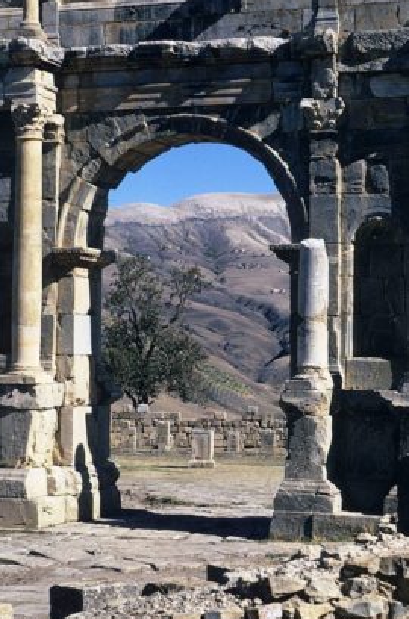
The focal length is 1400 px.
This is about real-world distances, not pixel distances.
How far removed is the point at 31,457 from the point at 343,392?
3721 millimetres

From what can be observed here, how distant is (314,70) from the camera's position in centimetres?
1579

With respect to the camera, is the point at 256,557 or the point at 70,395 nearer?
the point at 256,557

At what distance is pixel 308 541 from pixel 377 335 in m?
2.56

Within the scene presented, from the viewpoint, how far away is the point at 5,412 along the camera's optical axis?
16.4m

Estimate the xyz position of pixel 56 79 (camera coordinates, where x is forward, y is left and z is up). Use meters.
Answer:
(16.98, 1.81, 2.81)

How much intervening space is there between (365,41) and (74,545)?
21.0ft

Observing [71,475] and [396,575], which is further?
[71,475]

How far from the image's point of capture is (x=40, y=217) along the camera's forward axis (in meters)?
16.6

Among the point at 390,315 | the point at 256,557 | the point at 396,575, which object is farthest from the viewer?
the point at 390,315

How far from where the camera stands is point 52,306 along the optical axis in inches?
667

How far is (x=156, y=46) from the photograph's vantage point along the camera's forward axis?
640 inches

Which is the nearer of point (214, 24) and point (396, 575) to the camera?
point (396, 575)

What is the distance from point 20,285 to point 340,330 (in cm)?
382

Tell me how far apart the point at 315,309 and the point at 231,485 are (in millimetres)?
7852

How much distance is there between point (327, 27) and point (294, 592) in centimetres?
914

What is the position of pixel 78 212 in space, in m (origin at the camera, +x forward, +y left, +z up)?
(16.96, 1.54, 1.18)

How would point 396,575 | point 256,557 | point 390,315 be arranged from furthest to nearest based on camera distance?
point 390,315 > point 256,557 > point 396,575

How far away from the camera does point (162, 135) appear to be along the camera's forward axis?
54.4ft

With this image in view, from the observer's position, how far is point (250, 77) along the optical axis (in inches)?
637

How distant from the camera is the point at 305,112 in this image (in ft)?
51.7

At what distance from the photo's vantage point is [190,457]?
28.4 m

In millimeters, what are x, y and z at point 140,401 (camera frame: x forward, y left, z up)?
(36313, 1667, -2390)
